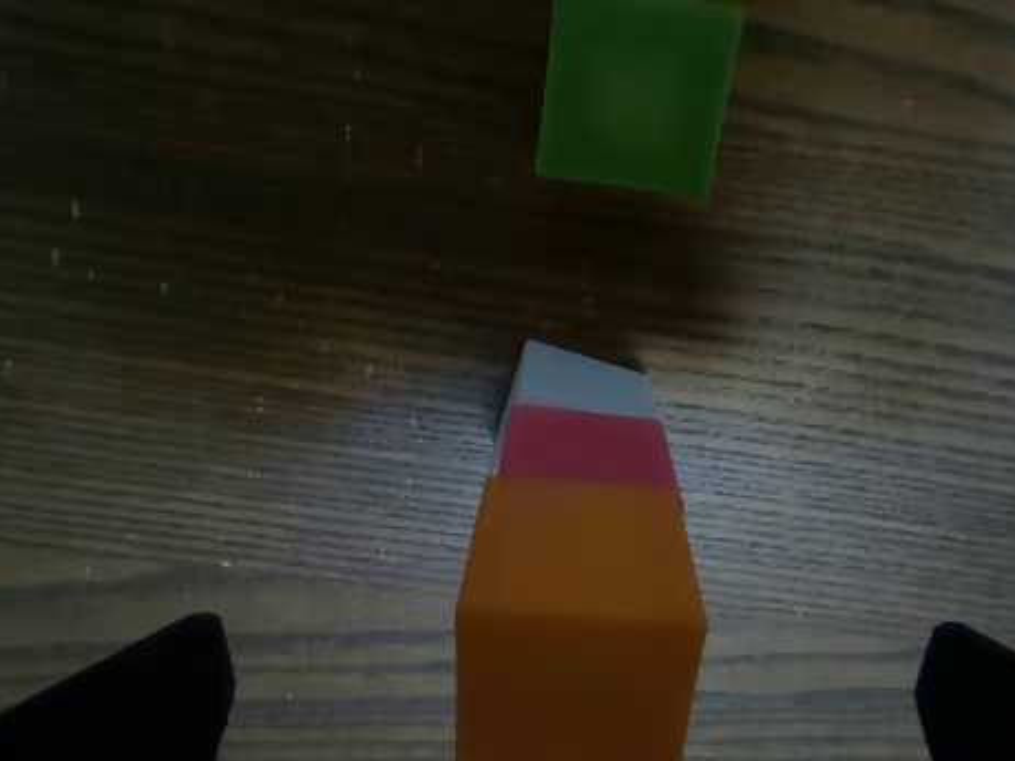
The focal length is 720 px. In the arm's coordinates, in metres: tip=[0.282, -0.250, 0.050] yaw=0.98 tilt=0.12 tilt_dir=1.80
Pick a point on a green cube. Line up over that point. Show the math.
Green cube: at (640, 94)
Spot straight below the gripper: (567, 665)
Offset right in the image ~ 0.011 m
Offset up in the image ~ 0.071 m
Image right, in the arm's axes = (cos(yaw), sin(yaw)) = (cos(0.98), sin(0.98)) = (0.557, 0.830)
Image up, in the arm's axes = (-sin(yaw), cos(yaw)) = (-0.830, 0.557)
Move = offset right * image right + offset up * image up = 0.011 * (0.557, 0.830) + 0.071 * (-0.830, 0.557) = (-0.053, 0.049) m
Goal = tip + move = (0.282, -0.250) + (-0.053, 0.049) = (0.229, -0.201) m
Distance to move = sqrt((-0.053)**2 + 0.049**2) = 0.072 m
Lined up to begin with (within 0.02 m)? 0.072 >= 0.02, so no
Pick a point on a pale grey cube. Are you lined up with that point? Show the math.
Pale grey cube: at (582, 381)
Spot straight below the gripper: (567, 665)
Offset right in the image ~ 0.003 m
Offset up in the image ~ 0.024 m
Image right, in the arm's axes = (cos(yaw), sin(yaw)) = (cos(0.98), sin(0.98)) = (0.557, 0.830)
Image up, in the arm's axes = (-sin(yaw), cos(yaw)) = (-0.830, 0.557)
Move = offset right * image right + offset up * image up = 0.003 * (0.557, 0.830) + 0.024 * (-0.830, 0.557) = (-0.018, 0.016) m
Goal = tip + move = (0.282, -0.250) + (-0.018, 0.016) = (0.264, -0.234) m
Distance to move = sqrt((-0.018)**2 + 0.016**2) = 0.024 m
Lined up (within 0.02 m)? 0.024 >= 0.02, so no
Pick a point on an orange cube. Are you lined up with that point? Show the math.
Orange cube: at (582, 642)
Spot straight below the gripper: (567, 665)
Offset right in the image ~ 0.001 m
Offset up in the image ~ 0.018 m
Image right, in the arm's axes = (cos(yaw), sin(yaw)) = (cos(0.98), sin(0.98)) = (0.557, 0.830)
Image up, in the arm's axes = (-sin(yaw), cos(yaw)) = (-0.830, 0.557)
Move = offset right * image right + offset up * image up = 0.001 * (0.557, 0.830) + 0.018 * (-0.830, 0.557) = (-0.014, 0.011) m
Goal = tip + move = (0.282, -0.250) + (-0.014, 0.011) = (0.268, -0.239) m
Distance to move = sqrt((-0.014)**2 + 0.011**2) = 0.018 m
Lined up (within 0.02 m)? 0.018 < 0.02, so yes
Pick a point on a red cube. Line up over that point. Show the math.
Red cube: at (587, 450)
Spot straight below the gripper: (567, 665)
Offset right in the image ~ 0.003 m
Offset up in the image ~ 0.022 m
Image right, in the arm's axes = (cos(yaw), sin(yaw)) = (cos(0.98), sin(0.98)) = (0.557, 0.830)
Image up, in the arm's axes = (-sin(yaw), cos(yaw)) = (-0.830, 0.557)
Move = offset right * image right + offset up * image up = 0.003 * (0.557, 0.830) + 0.022 * (-0.830, 0.557) = (-0.017, 0.015) m
Goal = tip + move = (0.282, -0.250) + (-0.017, 0.015) = (0.265, -0.235) m
Distance to move = sqrt((-0.017)**2 + 0.015**2) = 0.023 m
Lined up to begin with (within 0.02 m)? 0.023 >= 0.02, so no
